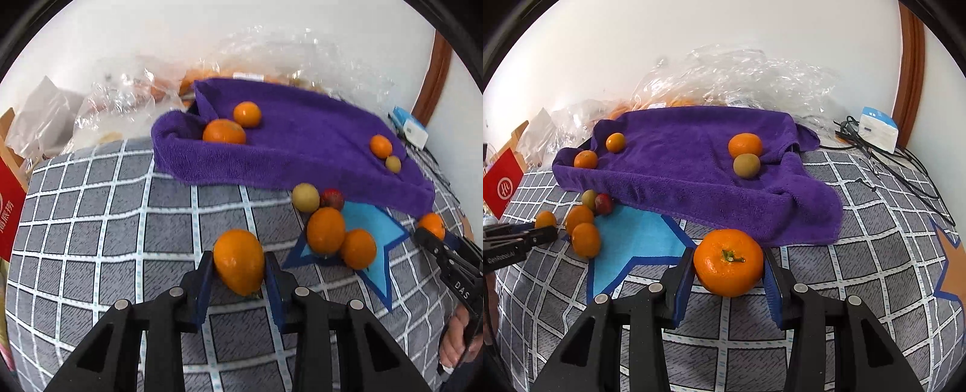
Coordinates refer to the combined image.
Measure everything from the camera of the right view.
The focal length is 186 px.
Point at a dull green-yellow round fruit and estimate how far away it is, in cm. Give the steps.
Position in the image: (747, 165)
Endpoints: (733, 167), (760, 164)
Size in the image = √((760 − 733)² + (167 − 164)²) = 27 px
True size ≈ 2.8 cm
Depth = focal length × true size ÷ size in the image = 186 × 2.8 ÷ 27 = 19.3 cm
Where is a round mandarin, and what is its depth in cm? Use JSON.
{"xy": [729, 262], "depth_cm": 9.2}
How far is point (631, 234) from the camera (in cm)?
15.5
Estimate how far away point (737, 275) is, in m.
0.089
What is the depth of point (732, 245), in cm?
9.8
